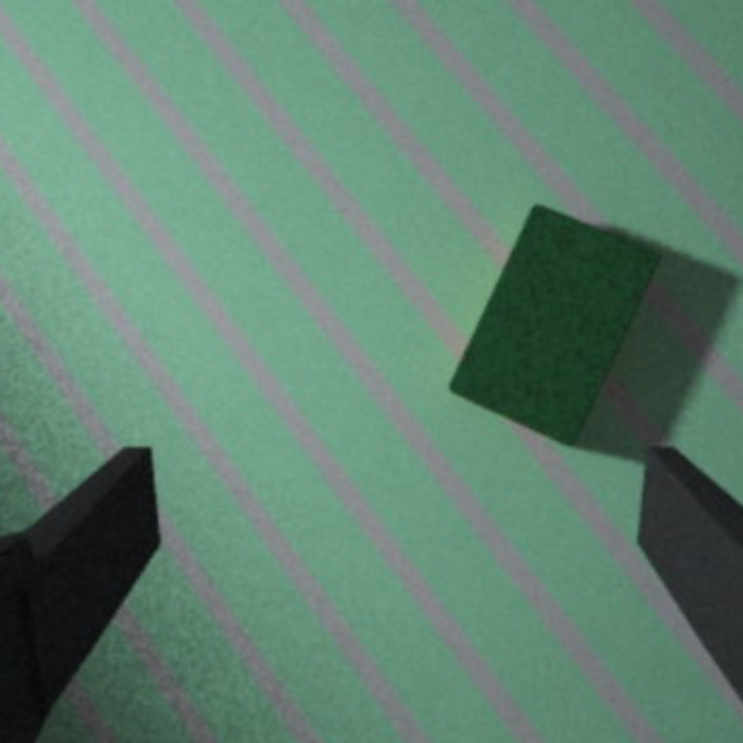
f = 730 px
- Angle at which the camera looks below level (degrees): 77°
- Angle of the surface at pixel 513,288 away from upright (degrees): 90°
